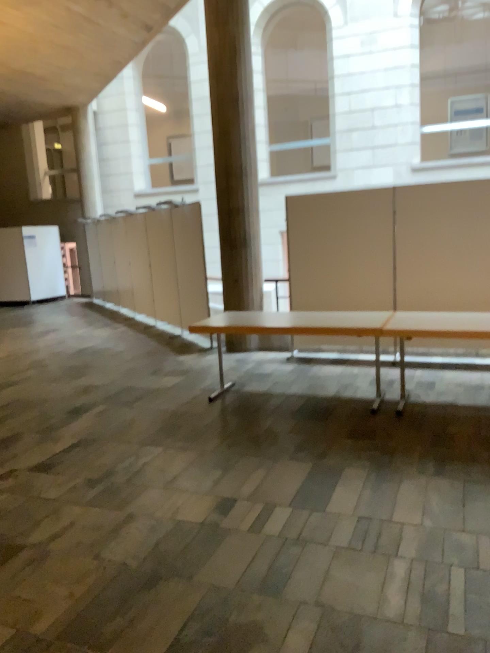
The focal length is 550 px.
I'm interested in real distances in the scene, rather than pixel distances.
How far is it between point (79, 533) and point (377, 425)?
90.7 inches

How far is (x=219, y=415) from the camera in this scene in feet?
15.2

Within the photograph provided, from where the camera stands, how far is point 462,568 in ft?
7.99

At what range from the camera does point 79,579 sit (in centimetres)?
251

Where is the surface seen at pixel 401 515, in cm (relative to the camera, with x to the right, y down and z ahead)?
(82, 101, 291)

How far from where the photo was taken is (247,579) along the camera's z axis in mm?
2438

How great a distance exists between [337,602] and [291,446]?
1664 millimetres

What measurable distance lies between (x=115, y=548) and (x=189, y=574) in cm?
46

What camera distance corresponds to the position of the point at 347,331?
176 inches

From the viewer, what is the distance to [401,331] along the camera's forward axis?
4.32m

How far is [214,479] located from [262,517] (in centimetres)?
57

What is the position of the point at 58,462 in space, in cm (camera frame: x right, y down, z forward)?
(-131, 96, 383)

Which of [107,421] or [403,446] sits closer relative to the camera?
[403,446]

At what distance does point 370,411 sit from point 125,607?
275 centimetres

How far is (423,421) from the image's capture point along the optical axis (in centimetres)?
422

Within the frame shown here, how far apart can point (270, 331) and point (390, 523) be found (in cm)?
213

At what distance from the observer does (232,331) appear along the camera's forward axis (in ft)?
15.6

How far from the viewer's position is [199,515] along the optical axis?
301 cm

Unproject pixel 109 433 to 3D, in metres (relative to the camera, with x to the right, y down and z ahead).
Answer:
(-1.07, 0.86, 4.31)
